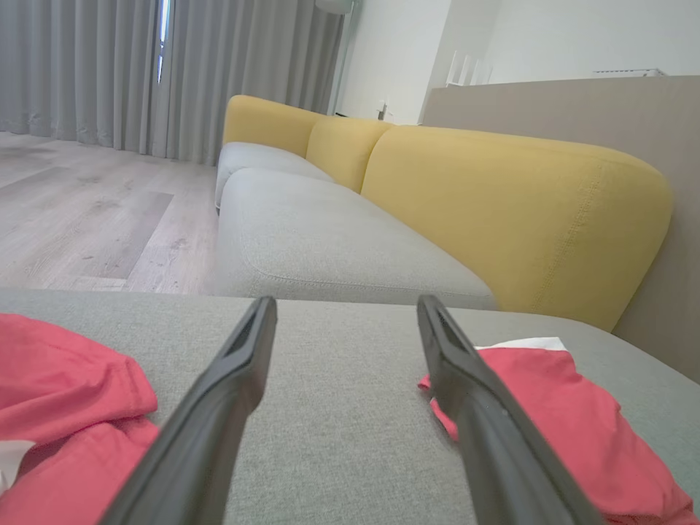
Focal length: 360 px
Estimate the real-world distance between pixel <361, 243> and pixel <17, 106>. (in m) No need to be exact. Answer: 3.45 meters
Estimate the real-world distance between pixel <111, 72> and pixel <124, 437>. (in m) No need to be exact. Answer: 3.59 meters
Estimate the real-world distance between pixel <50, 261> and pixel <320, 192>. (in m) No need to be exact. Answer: 0.89 meters
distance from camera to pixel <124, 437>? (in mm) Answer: 182 millimeters
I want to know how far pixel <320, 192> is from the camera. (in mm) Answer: 1227 millimeters
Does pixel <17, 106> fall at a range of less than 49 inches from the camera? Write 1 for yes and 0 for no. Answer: 0
